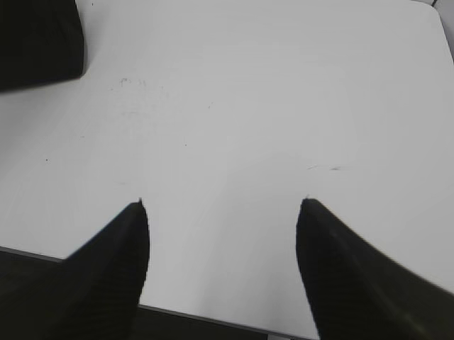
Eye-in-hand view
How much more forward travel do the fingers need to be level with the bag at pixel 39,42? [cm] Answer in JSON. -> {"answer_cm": 33.1}
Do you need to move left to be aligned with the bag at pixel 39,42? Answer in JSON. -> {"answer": true}
